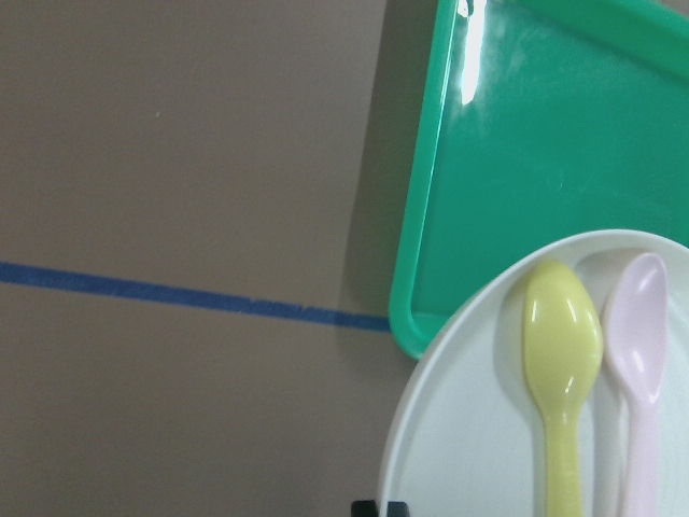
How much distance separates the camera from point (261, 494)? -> Measured from the camera, point (261, 494) is 0.32 m away.
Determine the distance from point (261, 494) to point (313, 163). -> The 3D distance between point (261, 494) and point (313, 163) comes to 0.21 m.
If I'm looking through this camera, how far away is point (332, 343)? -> Point (332, 343) lies at roughly 0.32 m from the camera.
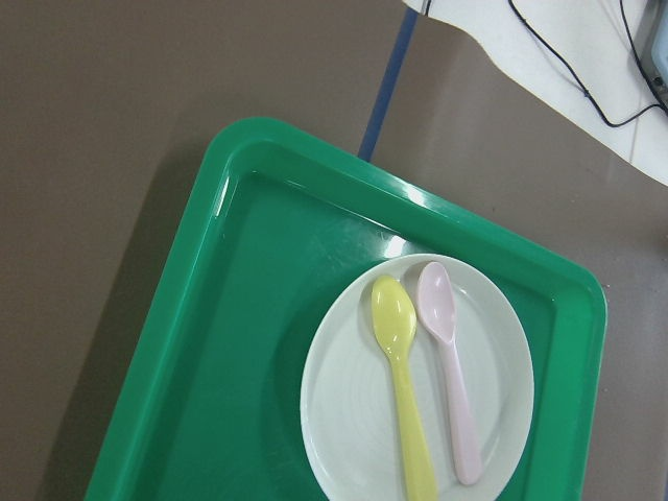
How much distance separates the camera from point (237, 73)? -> Measured from the camera, point (237, 73) is 0.30 m away.
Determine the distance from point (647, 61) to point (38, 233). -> The 3D distance between point (647, 61) and point (38, 233) comes to 0.72 m.
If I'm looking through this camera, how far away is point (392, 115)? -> Point (392, 115) lies at roughly 0.35 m from the camera.
